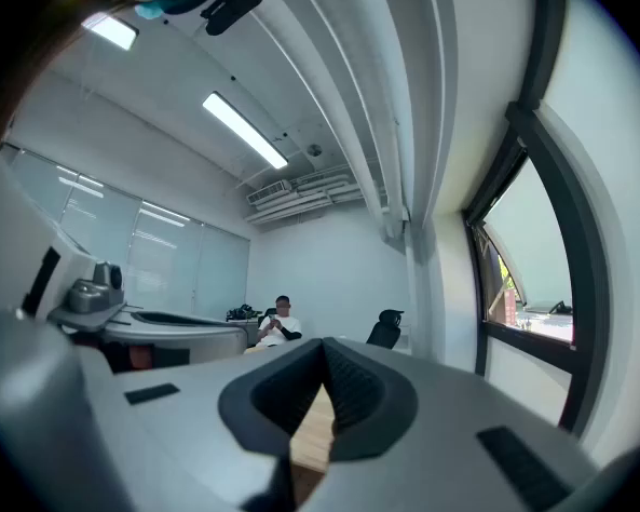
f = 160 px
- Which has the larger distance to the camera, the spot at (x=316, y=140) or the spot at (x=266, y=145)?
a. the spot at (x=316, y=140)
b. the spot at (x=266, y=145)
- a.
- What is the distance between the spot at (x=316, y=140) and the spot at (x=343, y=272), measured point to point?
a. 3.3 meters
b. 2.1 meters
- b.
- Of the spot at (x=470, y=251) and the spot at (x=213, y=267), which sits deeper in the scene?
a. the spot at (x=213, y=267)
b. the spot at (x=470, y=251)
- a.
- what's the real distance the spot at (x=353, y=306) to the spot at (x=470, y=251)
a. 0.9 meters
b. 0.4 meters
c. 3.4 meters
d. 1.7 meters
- d.
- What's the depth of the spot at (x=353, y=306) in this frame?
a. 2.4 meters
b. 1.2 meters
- a.
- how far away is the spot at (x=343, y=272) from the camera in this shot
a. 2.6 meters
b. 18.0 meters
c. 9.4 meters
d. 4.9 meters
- a.
